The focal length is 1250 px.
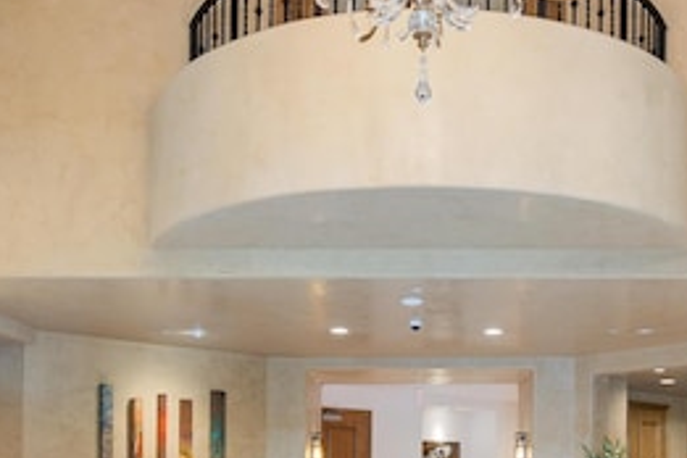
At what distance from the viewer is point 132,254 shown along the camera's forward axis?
8139mm

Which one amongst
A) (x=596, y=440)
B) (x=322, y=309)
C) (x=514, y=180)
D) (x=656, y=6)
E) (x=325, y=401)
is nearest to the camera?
(x=514, y=180)

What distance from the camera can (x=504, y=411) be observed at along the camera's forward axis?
17.6 metres

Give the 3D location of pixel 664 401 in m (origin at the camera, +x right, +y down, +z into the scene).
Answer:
(4.49, 2.41, 17.09)

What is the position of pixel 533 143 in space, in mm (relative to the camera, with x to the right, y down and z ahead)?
(991, -446, 6489)

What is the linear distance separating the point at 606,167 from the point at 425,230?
1.24 metres

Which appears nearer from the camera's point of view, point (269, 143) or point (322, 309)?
point (269, 143)

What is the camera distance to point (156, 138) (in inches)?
312

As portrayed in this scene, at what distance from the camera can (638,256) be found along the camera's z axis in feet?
25.3

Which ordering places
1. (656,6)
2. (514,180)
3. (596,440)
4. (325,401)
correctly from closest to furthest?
(514,180), (656,6), (596,440), (325,401)

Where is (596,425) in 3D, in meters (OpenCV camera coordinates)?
(2.59, 2.01, 12.62)

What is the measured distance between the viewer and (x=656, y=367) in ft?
38.9

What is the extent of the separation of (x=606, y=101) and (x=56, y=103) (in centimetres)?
365

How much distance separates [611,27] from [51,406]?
6.19 m

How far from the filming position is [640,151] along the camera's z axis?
6.86 meters

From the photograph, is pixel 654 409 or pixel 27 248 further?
pixel 654 409

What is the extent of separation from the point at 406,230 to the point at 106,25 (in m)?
2.53

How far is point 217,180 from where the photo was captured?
704 centimetres

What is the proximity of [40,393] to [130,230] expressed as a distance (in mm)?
3704

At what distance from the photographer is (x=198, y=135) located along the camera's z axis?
23.8 ft

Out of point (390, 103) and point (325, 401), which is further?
point (325, 401)

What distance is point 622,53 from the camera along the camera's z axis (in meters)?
6.86

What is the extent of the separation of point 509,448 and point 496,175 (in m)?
11.5
